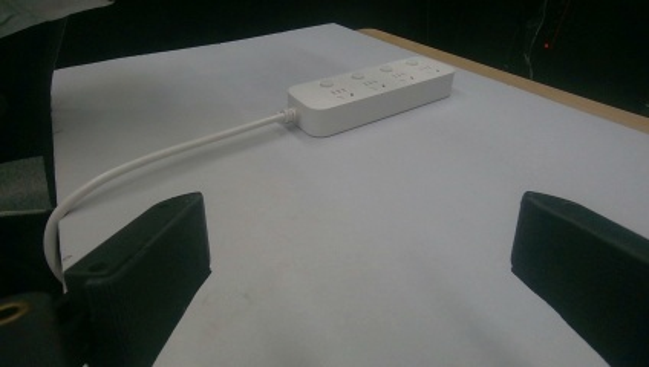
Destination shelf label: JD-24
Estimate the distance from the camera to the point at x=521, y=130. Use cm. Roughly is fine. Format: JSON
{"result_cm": 34}
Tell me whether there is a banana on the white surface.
No, there is no banana on the white surface.
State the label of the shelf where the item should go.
The shelf label is JD-24.
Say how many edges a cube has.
Twelve edges
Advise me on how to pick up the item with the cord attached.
Grip its body, not the cord.
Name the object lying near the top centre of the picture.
It is a white power strip with a cord.
